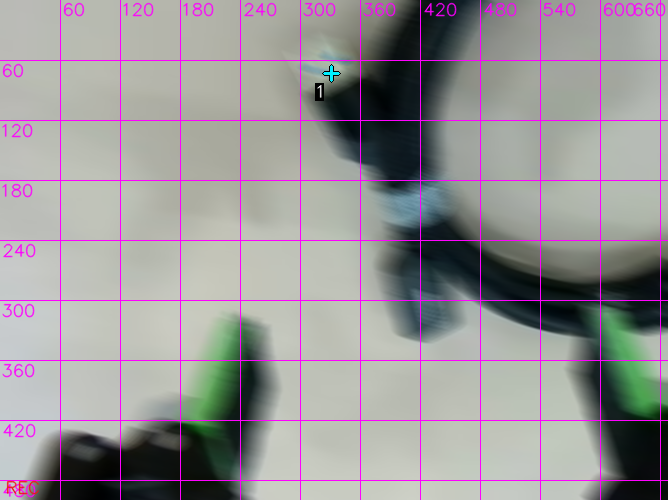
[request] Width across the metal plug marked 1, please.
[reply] roughly 1.2 cm
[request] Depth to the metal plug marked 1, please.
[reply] roughly 14.7 cm
